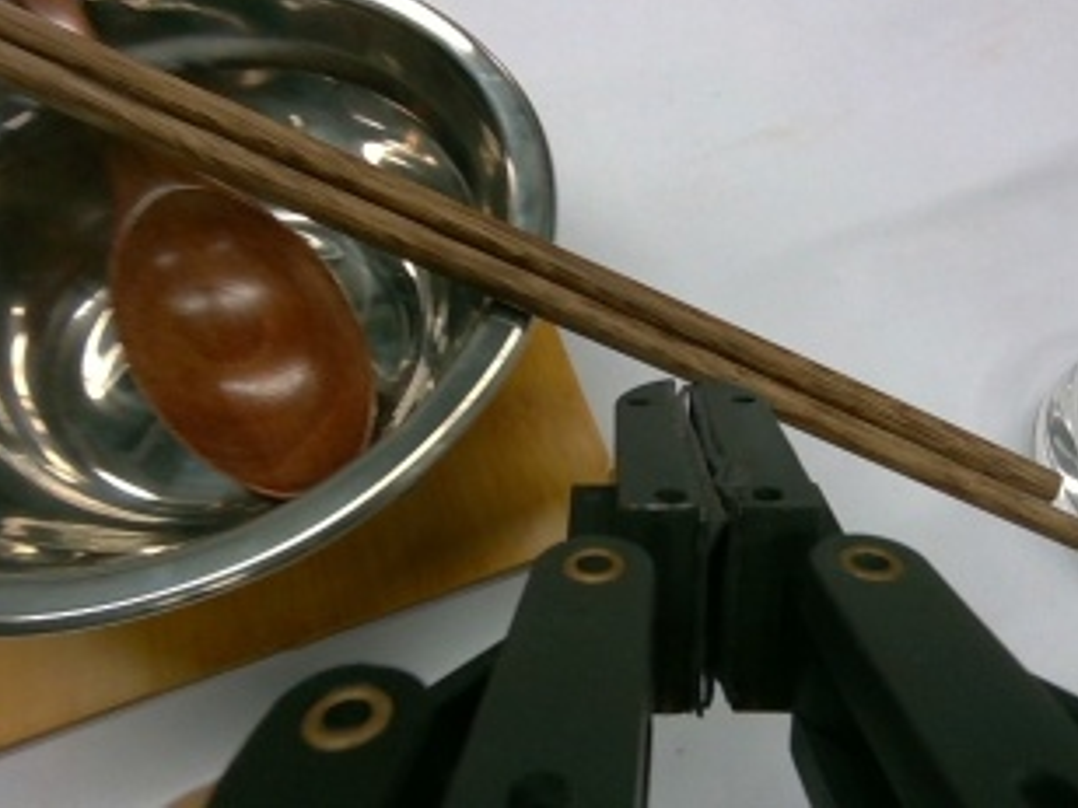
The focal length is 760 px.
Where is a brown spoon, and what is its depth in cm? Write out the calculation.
Pixel: (239, 330)
Edge pixels: (132, 370), (310, 251)
Size in pixels = √((310 − 132)² + (370 − 251)²) = 214 px
Physical size ≈ 3.9 cm
Depth = focal length × physical size ÷ size in pixels = 760 × 3.9 ÷ 214 = 13.9 cm
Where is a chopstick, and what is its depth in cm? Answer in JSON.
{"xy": [78, 78], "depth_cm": 12.9}
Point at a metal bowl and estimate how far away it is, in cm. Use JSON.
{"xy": [64, 526], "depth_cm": 13.2}
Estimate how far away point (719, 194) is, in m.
0.200
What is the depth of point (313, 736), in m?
0.053
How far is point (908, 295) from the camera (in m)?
0.188
